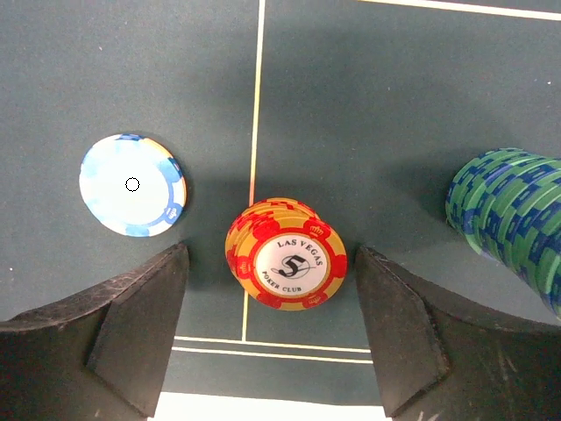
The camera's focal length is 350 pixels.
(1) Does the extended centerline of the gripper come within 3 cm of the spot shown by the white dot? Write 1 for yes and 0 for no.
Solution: 0
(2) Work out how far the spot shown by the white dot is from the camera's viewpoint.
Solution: approximately 13.0 cm
